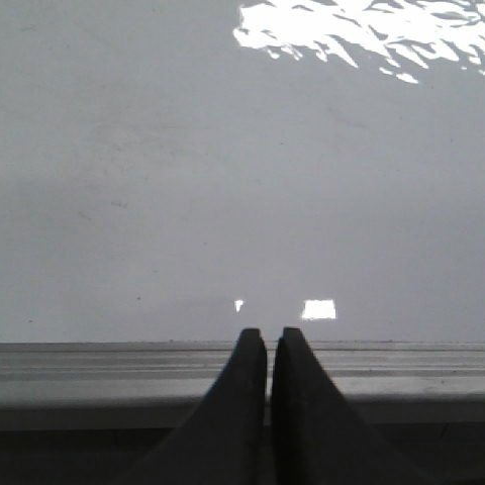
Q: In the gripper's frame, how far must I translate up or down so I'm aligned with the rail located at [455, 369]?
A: Down: 0.040 meters.
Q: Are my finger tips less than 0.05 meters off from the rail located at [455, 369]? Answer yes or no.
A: No.
